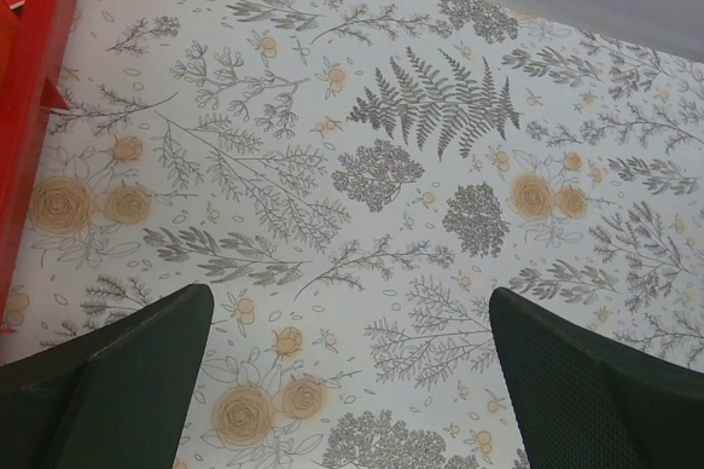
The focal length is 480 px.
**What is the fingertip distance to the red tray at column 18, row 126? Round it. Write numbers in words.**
Twenty centimetres.

